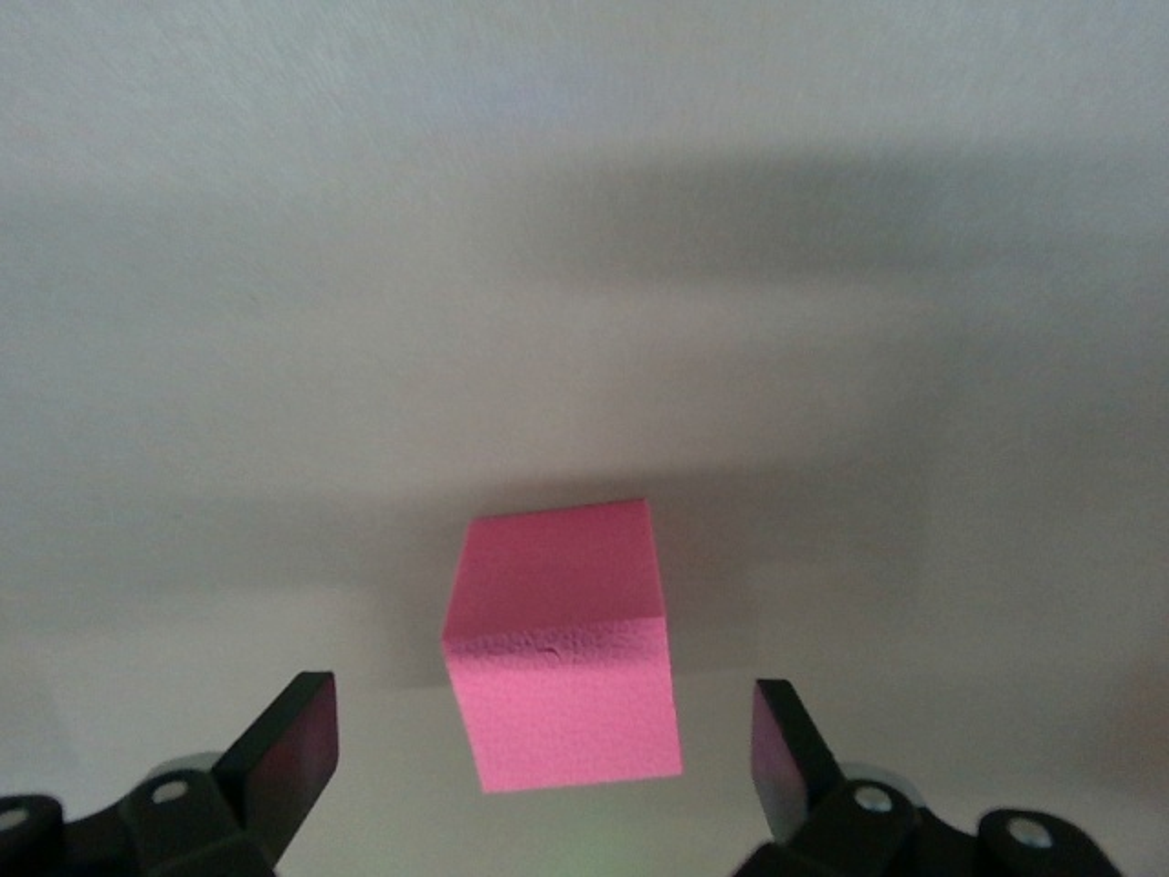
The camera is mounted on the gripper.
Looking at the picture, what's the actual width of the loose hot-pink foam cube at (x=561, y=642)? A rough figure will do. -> Something like 58 mm.
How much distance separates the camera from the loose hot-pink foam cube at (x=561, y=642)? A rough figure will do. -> Looks like 183 mm.
